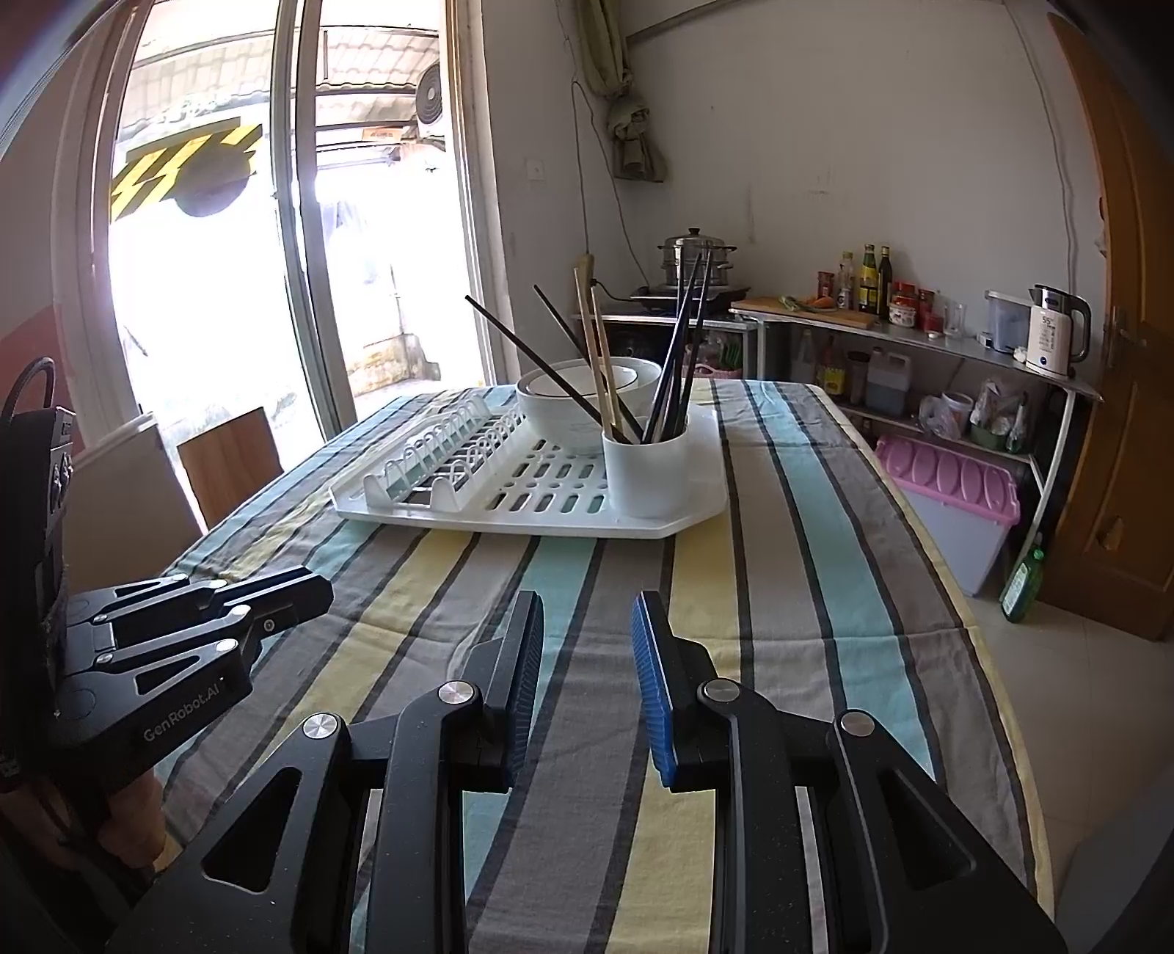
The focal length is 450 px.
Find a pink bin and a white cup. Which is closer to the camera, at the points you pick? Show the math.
Pink bin: at (963, 498), depth ≈ 94.2 cm
White cup: at (646, 475), depth ≈ 33.0 cm
Comparison: 33.0 < 94.2
Answer: white cup
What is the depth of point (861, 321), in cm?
104.2
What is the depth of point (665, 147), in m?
1.503
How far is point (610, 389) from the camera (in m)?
0.361
